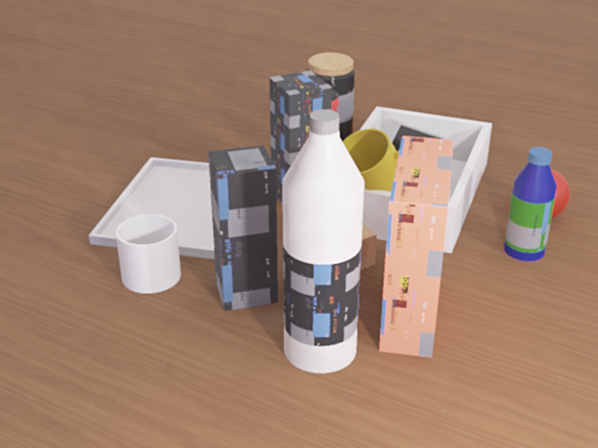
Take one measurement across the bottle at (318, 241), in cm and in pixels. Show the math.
Physical span ≈ 8.5 cm
Edges: (283, 241), (361, 241)
Apparent span = 361 - 283 = 78 px
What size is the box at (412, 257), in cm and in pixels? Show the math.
Physical span ≈ 26.5 cm
Edges: (402, 353), (425, 139)
Apparent span = √((425 - 402)² + (353 - 139)²) = 215 px
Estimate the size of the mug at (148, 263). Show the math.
Physical span ≈ 11.0 cm
Edges: (145, 214), (151, 292)
Apparent span = √((151 - 145)² + (292 - 214)²) = 78 px
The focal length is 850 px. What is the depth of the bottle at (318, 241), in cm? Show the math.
Depth = focal length · physical span / apparent span = 850 · 8.5 / 78 = 92.6 cm
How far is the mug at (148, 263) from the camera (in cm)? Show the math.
Depth = focal length · physical span / apparent span = 850 · 11.0 / 78 = 119.9 cm
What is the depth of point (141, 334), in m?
1.06
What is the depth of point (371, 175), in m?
1.20
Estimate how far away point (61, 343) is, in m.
1.05
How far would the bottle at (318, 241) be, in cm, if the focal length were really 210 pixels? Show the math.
Depth = focal length · physical span / apparent span = 210 · 8.5 / 78 = 22.9 cm
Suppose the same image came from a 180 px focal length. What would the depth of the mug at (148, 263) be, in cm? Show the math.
Depth = focal length · physical span / apparent span = 180 · 11.0 / 78 = 25.4 cm
